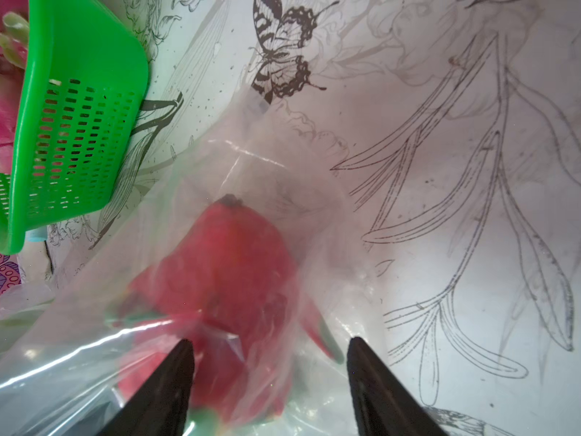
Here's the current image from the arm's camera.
the surface at (552, 62) distance to camera (cm) = 11.2
the surface at (52, 190) depth (from camera) (cm) = 21.0
the surface at (501, 150) ↔ the surface at (552, 62) distance (cm) = 3.5
range the surface at (381, 46) to the surface at (492, 185) (cm) = 8.9
